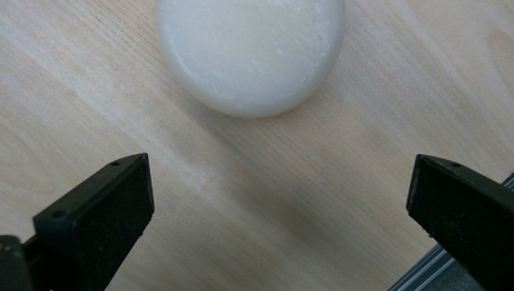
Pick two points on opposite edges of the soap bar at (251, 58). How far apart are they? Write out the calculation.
True size ≈ 6.1 cm
Edges: (166, 58), (336, 58)
Size in pixels = 336 - 166 = 170 px
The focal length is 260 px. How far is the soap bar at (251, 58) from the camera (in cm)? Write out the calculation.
Distance = focal length · true size / size in pixels = 260 · 6.1 / 170 = 9.3 cm
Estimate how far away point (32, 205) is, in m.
0.14
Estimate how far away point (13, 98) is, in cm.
12.4
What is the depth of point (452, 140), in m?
0.13
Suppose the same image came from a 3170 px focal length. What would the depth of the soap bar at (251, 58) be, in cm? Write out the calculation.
Distance = focal length · true size / size in pixels = 3170 · 6.1 / 170 = 113.7 cm
